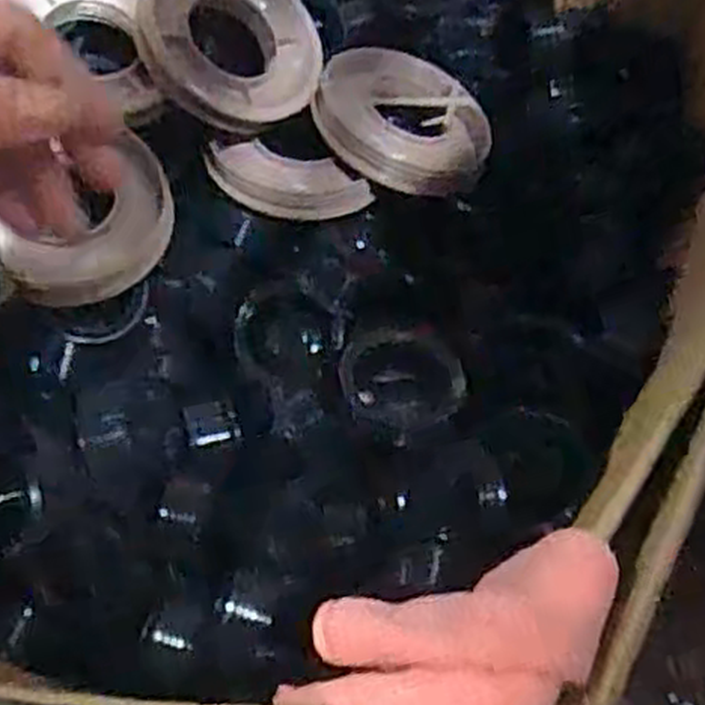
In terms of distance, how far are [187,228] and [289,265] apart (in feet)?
0.227

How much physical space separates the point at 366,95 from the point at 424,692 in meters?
0.447

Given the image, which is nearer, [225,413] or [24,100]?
[24,100]

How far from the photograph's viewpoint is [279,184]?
0.655 m

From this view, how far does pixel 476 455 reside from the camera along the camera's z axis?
1.735 ft

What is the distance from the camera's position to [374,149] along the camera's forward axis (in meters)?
0.662

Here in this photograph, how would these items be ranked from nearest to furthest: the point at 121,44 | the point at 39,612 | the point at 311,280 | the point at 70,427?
the point at 39,612, the point at 70,427, the point at 311,280, the point at 121,44

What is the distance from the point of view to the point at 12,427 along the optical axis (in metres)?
0.540

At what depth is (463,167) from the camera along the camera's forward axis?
0.676m

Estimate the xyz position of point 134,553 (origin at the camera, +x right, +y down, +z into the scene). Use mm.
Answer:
(-117, 108, 513)

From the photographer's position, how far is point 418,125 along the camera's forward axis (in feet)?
2.241

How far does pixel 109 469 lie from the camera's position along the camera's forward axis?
0.538m

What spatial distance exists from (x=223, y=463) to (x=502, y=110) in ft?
1.249

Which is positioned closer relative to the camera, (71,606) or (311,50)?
(71,606)

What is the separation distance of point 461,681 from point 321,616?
7.1 cm

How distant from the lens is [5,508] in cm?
51.8

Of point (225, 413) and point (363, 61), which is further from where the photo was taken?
point (363, 61)

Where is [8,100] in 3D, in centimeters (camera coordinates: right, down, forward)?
(-10.5, -7.6, 30.1)

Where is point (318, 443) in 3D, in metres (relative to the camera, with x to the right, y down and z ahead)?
(-0.020, 0.053, 0.559)

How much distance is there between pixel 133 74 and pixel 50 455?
0.259m

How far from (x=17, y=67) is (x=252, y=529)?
0.940 feet

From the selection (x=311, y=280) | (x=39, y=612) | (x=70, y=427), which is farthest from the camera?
(x=311, y=280)

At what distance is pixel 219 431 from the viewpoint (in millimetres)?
564
